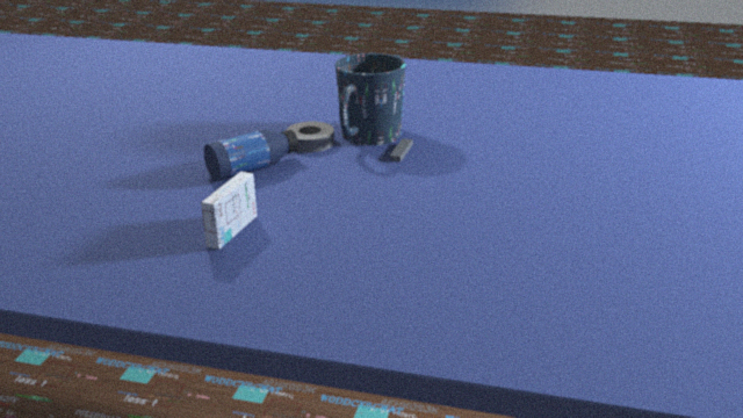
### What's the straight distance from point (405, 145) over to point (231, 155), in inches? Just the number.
9.4

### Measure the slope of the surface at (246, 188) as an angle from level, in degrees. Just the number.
89

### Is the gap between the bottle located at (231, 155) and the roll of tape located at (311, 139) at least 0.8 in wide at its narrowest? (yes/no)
no

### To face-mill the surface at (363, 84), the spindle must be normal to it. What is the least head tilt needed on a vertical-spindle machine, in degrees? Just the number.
87

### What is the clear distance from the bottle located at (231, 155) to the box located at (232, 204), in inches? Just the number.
3.3

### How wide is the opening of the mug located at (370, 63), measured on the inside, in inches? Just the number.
3.5

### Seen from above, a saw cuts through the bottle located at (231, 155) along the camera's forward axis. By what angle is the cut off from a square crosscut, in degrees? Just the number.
35

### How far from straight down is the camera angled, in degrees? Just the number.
62

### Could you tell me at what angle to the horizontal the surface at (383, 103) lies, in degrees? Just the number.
86

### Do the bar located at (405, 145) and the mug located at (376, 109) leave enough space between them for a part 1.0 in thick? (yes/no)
no

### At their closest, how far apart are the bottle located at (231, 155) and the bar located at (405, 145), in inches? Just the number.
4.7

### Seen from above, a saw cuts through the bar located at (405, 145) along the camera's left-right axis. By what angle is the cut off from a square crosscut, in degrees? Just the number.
18

